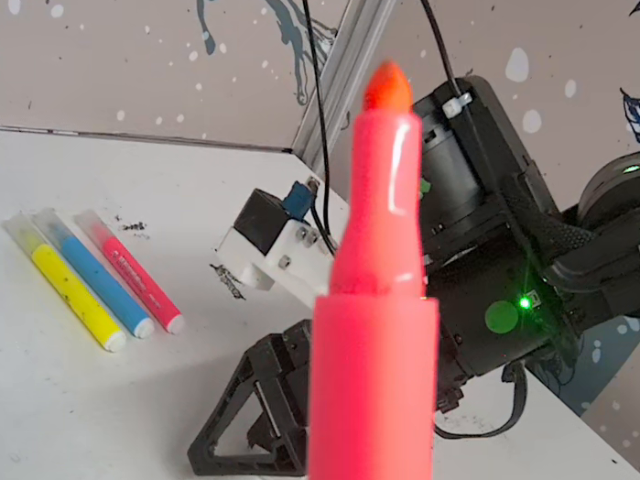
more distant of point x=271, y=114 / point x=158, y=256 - point x=271, y=114
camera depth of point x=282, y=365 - 302 mm
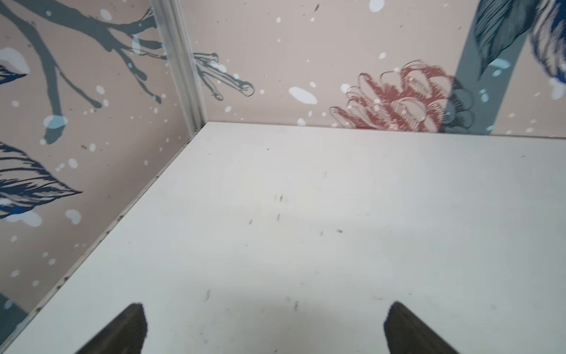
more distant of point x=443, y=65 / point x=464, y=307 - point x=443, y=65
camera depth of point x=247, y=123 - 564 mm
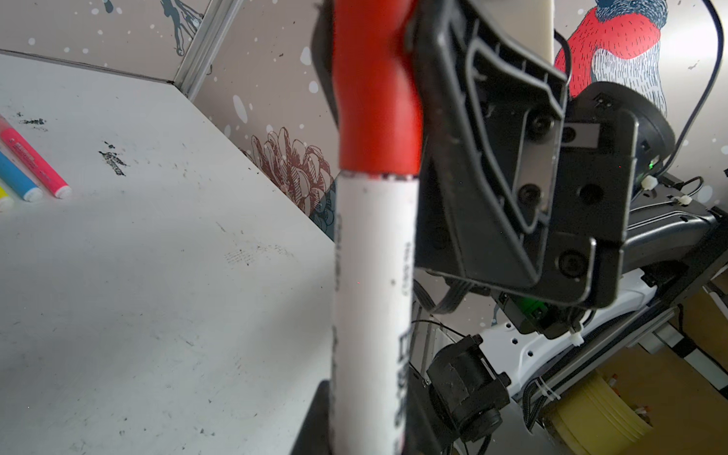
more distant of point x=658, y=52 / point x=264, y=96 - point x=264, y=96
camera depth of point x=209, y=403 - 316 mm
